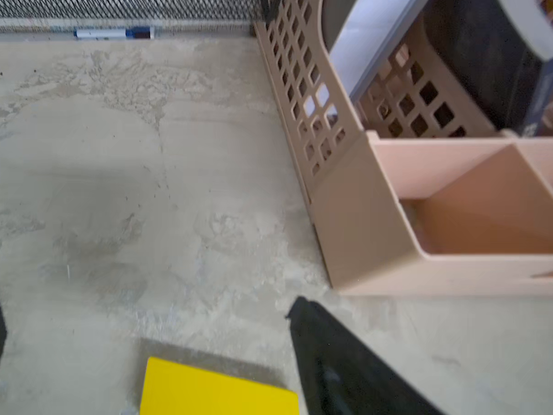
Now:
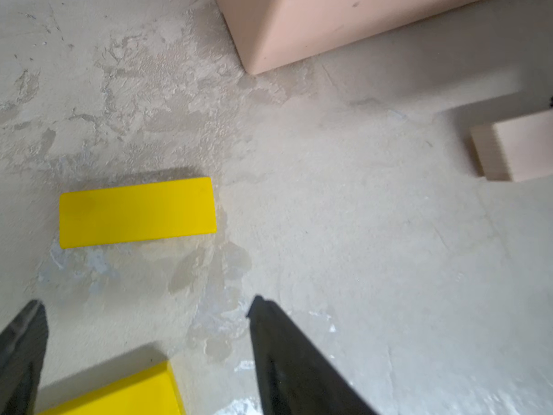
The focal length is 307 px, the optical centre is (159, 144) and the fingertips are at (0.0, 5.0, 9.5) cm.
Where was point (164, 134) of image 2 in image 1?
[249, 324]
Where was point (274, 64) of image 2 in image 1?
[361, 293]
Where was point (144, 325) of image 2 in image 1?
out of view
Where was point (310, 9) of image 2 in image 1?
[416, 277]
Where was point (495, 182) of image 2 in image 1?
out of view
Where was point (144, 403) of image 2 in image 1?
out of view
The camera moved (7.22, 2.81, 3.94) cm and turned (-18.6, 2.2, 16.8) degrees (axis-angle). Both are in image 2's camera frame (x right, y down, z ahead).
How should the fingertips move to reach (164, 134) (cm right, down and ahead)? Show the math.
Same point in image 1: (249, 324)
Lens distortion: small
With the camera's turn undone = (249, 324) rotated by (18.6, -2.2, -16.8) degrees = (256, 181)
Disparity in x = 256 - 164 = 92 px
Pixels from centre = 256 - 159 = 97 px
Depth = (focal length × move right - pixels from centre × move ahead) / disparity = (307 × 7.22 - 97 × 3.94) / 92 = (2216.54 - 382.18) / 92 = 1834.36 / 92 = 19.9 cm
Right of the camera = (x - centre x) × depth / focal length = (164 - 159) × 19.9 / 307 = 0.3 cm
Down from the camera = (y - centre y) × depth / focal length = (134 - 144) × 19.9 / 307 = -0.6 cm
From the fingertips = (right, down, depth) - fingertips = (0.3, -0.6, 19.9) - (0.0, 5.0, 9.5) = (0.3, -5.6, 10.4) cm
Would the fingertips close on that exact spot? no
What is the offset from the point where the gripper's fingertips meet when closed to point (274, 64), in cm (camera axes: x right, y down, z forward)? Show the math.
Same point in image 1: (361, 293)
Lens distortion: small
With the camera's turn undone = (361, 293) rotated by (18.6, -2.2, -16.8) degrees = (350, 127)
Disparity in x = 350 - 274 = 76 px
Pixels from centre = 350 - 159 = 191 px
Depth = (focal length × move right - pixels from centre × move ahead) / disparity = (307 × 7.22 - 191 × 3.94) / 76 = (2216.54 - 752.54) / 76 = 1464 / 76 = 19.3 cm
Right of the camera ≈ 7.3 cm
Down from the camera ≈ -4.7 cm
From the fingertips = (right, down, depth) - fingertips = (7.3, -4.7, 19.3) - (0.0, 5.0, 9.5) = (7.3, -9.7, 9.8) cm
Would the fingertips close on that exact spot? no
